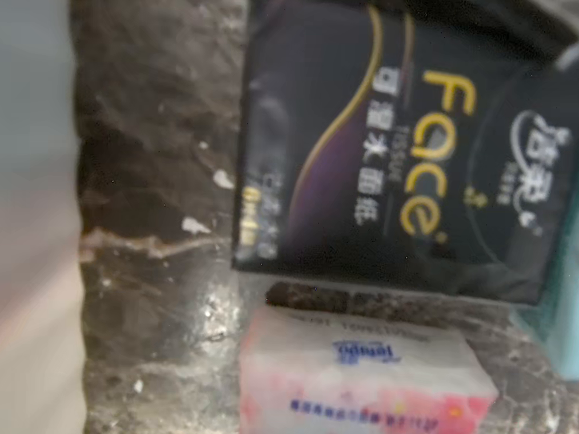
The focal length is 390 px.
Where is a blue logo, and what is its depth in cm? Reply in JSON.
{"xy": [350, 349], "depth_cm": 8.1}
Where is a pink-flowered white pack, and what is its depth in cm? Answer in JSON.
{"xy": [368, 399], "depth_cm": 7.3}
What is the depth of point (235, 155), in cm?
9.0
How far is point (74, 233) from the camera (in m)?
0.092
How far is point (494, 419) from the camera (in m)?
0.110
